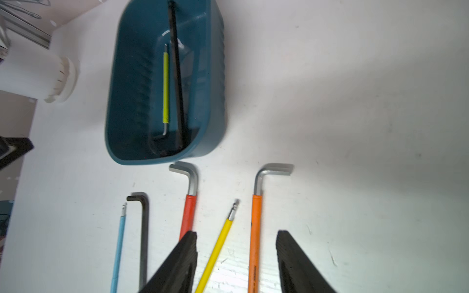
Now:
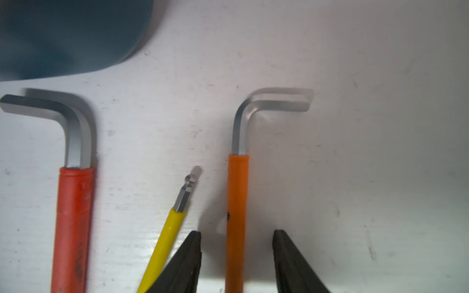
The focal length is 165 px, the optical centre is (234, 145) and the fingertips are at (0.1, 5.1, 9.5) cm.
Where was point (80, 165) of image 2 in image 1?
[193, 194]
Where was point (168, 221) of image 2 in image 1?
[224, 224]
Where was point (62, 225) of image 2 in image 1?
[185, 219]
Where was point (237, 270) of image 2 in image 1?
[256, 253]
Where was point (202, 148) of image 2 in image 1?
[241, 190]
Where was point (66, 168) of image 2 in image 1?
[188, 195]
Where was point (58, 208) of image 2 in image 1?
[184, 212]
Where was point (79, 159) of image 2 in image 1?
[193, 191]
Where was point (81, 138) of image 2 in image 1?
[194, 183]
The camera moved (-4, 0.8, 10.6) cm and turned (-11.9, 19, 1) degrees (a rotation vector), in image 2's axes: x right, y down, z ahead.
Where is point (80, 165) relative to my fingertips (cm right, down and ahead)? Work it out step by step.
Same point in image 1: (193, 194)
Lens distortion: small
Corrected for the turn = (193, 194) rotated by (11.9, -19, -1) degrees = (131, 164)
Shift in x = 131 - 80 = 51 px
Pixels from centre = 131 - 234 = -103 px
Depth = (focal length * move right - pixels from centre * move ahead) / shift = (165 * (-4) - (-103) * 10.6) / 51 = (-660 - (-1091.8)) / 51 = 431.8 / 51 = 8.5 cm
Right of the camera = (x - centre x) * depth / focal length = (80 - 234) * 8.5 / 165 = -7.9 cm
Down from the camera = (y - centre y) * depth / focal length = (165 - 145) * 8.5 / 165 = 1.0 cm
Offset = (right, down, depth) - fingertips = (-7.9, 1.0, 8.5) - (0.1, 5.1, 9.5) = (-8.0, -4.1, -1.0) cm
Between the fingers? no
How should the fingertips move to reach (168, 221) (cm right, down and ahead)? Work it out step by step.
Same point in image 1: (224, 224)
Lens distortion: small, but non-square pixels can throw off triangulation
Depth by eye ~ 8.9 cm
Right of the camera ~ -3.6 cm
Down from the camera ~ 3.8 cm
Offset = (right, down, depth) - fingertips = (-3.6, 3.8, 8.9) - (0.1, 5.1, 9.5) = (-3.7, -1.3, -0.6) cm
Between the fingers? maybe
